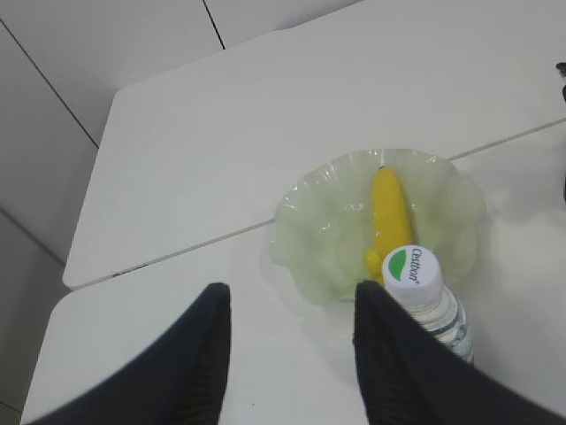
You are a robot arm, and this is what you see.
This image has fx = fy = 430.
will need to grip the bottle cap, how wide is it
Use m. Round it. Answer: Around 0.03 m
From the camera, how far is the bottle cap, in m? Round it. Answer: Around 0.25 m
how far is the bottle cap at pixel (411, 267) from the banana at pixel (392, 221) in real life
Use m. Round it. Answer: Around 0.22 m
